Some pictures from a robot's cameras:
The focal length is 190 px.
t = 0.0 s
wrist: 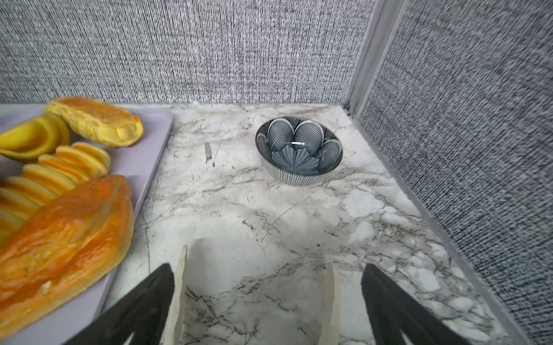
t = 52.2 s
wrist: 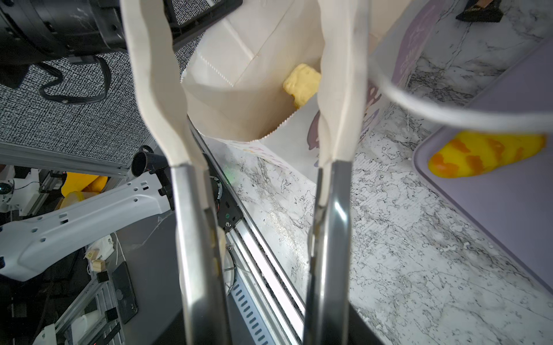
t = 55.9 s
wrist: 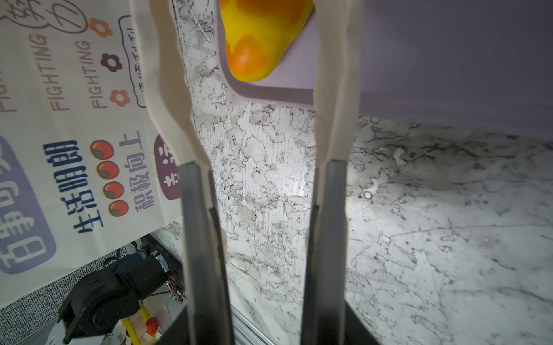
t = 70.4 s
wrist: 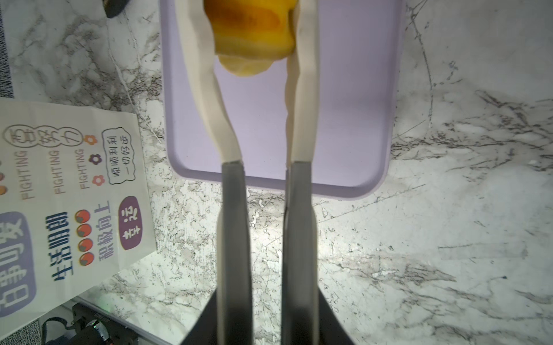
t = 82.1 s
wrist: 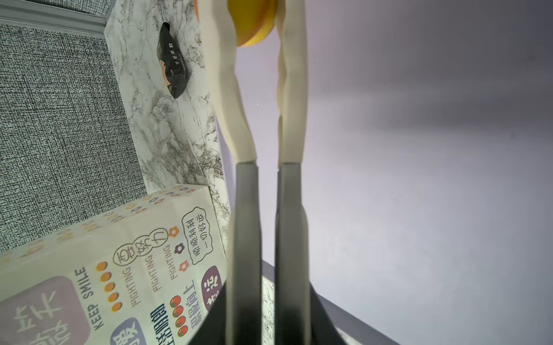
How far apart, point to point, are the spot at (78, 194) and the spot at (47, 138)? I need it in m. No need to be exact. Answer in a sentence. The real-world distance between the spot at (78, 194) and the spot at (47, 138) is approximately 0.16 m.
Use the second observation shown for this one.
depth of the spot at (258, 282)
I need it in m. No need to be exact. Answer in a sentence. The spot at (258, 282) lies at roughly 0.40 m from the camera.
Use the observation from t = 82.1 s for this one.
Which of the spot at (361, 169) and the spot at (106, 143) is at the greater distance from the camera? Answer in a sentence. Of the pair the spot at (361, 169) and the spot at (106, 143), the one farther out is the spot at (106, 143).
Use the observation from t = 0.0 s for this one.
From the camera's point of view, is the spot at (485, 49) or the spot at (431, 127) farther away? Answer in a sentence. From the camera's viewpoint, the farther of the spot at (431, 127) and the spot at (485, 49) is the spot at (431, 127).
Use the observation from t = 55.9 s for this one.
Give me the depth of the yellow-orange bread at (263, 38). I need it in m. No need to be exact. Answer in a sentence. The camera sees the yellow-orange bread at (263, 38) at a depth of 0.11 m.
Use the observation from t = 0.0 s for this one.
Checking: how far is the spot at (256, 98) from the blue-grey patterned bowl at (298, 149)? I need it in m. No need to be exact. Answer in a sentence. The distance of the spot at (256, 98) from the blue-grey patterned bowl at (298, 149) is about 0.21 m.
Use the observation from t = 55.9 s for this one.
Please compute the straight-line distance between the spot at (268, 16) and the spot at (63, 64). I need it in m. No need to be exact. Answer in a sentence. In the real scene, the spot at (268, 16) and the spot at (63, 64) are separated by 0.14 m, point to point.
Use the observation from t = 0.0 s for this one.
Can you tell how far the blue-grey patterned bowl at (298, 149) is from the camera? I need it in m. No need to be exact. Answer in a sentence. As far as I can tell, the blue-grey patterned bowl at (298, 149) is 0.30 m from the camera.
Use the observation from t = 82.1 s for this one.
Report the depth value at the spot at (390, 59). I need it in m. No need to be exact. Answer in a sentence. The z-distance from the camera to the spot at (390, 59) is 0.11 m.
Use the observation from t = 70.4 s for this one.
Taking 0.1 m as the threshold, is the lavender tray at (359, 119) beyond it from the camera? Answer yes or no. yes
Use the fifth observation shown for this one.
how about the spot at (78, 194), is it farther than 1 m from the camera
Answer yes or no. no
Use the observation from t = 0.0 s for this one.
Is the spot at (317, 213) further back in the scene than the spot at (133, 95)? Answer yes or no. no
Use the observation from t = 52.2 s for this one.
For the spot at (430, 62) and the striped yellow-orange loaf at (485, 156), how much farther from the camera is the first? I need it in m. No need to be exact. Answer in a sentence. The offset in depth of the spot at (430, 62) relative to the striped yellow-orange loaf at (485, 156) is 0.08 m.
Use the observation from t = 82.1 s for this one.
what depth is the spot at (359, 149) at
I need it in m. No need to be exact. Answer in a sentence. Relative to the camera, the spot at (359, 149) sits at a depth of 0.13 m.
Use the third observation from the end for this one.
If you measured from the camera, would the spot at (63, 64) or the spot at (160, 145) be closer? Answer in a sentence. Measured from the camera, the closer of the spot at (63, 64) and the spot at (160, 145) is the spot at (63, 64).
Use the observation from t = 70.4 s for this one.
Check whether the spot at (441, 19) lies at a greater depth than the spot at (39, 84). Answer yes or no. no
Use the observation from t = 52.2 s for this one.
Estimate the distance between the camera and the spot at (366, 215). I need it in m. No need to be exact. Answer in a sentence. Relative to the camera, the spot at (366, 215) sits at a depth of 0.34 m.
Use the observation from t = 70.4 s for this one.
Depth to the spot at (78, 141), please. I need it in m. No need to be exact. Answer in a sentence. The camera's distance to the spot at (78, 141) comes out to 0.23 m.
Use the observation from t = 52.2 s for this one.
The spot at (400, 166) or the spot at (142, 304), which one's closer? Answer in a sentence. When the spot at (142, 304) and the spot at (400, 166) are compared by distance to the camera, the closer is the spot at (400, 166).
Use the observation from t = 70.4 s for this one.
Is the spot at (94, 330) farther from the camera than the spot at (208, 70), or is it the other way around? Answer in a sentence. Between the spot at (94, 330) and the spot at (208, 70), the more distant from the lens is the spot at (94, 330).
